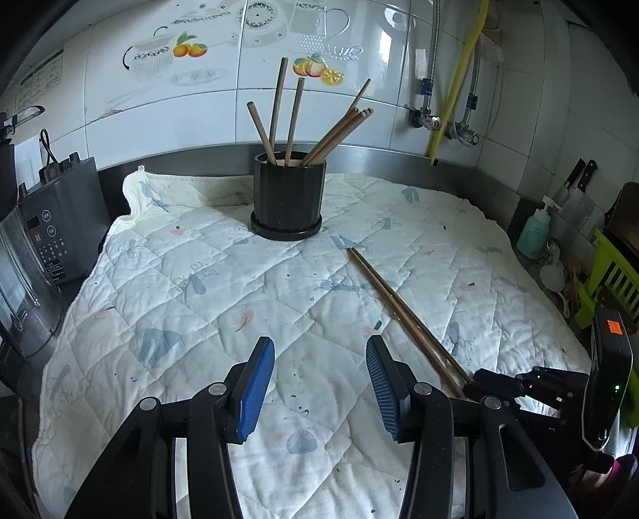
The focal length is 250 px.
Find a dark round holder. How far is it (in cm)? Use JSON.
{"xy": [287, 195], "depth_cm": 31.4}
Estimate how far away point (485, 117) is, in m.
0.47
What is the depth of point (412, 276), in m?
0.32
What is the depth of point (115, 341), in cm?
18.0
